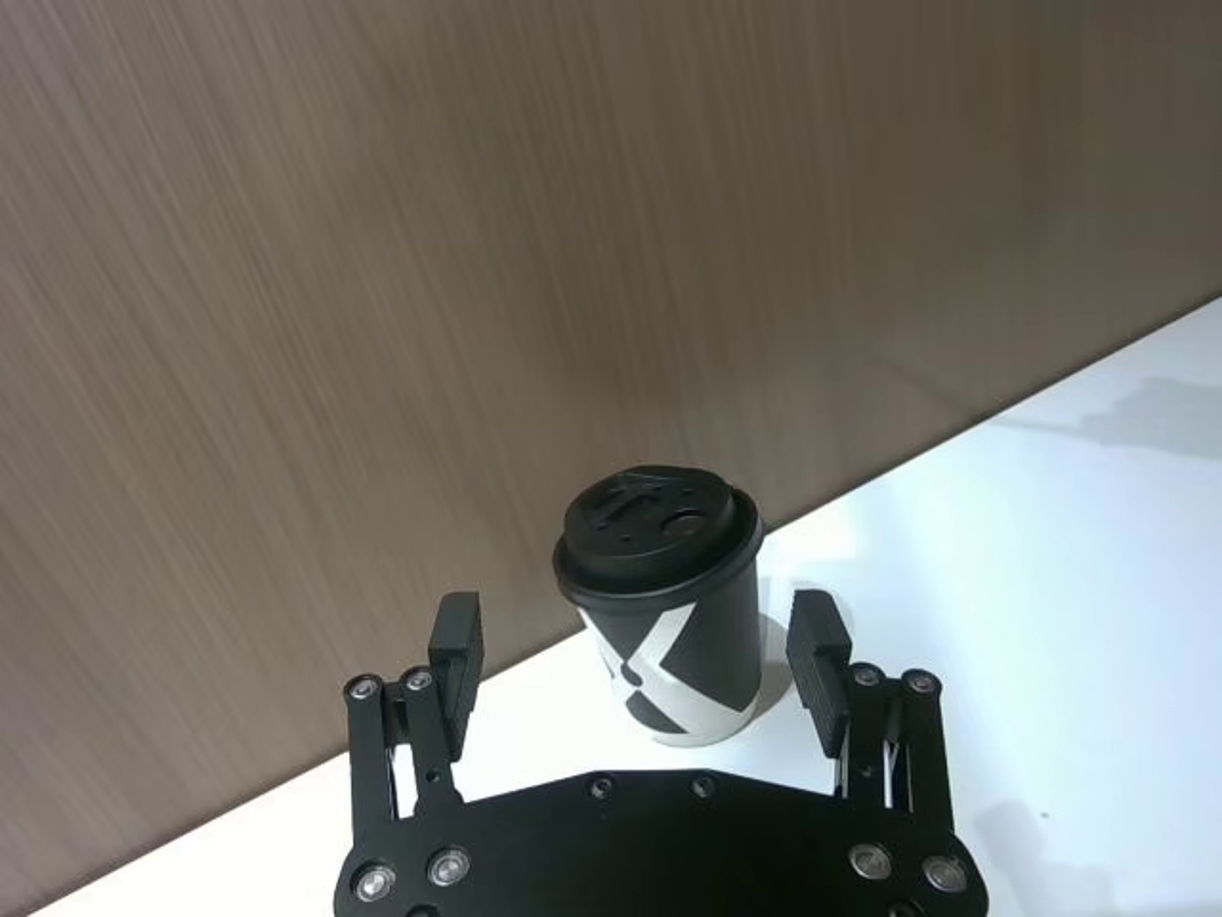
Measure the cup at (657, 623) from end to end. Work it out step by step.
Physical size ≈ 12.2 cm
Opposite edges: (657, 467), (657, 740)
Size in pixels = 740 - 467 = 273 px
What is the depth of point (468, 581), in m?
0.40
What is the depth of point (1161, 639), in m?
0.32
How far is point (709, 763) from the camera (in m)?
0.33
